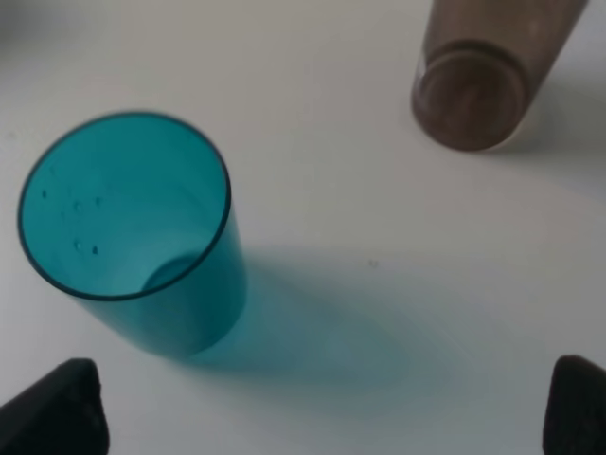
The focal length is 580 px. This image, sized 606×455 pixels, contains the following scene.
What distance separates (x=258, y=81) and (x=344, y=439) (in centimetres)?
20.0

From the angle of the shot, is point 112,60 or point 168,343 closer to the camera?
point 168,343

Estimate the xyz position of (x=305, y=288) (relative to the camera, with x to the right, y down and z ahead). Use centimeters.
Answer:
(0.0, 2.9, 28.3)

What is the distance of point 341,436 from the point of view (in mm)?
256

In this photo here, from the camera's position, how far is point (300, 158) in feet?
1.028

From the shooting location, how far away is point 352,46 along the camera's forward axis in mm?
345

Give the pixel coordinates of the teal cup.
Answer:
[133, 228]

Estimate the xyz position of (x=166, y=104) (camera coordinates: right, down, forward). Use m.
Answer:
(-0.079, -0.071, 0.328)

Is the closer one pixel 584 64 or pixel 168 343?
pixel 168 343

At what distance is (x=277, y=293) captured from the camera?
0.926 ft

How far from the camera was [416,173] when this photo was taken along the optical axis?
31.0 cm

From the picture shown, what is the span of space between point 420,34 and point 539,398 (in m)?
0.215

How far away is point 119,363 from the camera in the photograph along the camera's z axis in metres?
0.268

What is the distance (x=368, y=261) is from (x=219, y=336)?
0.270 feet

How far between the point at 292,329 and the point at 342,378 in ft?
0.107

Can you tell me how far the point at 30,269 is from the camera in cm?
28.7

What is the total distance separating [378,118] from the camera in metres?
0.324
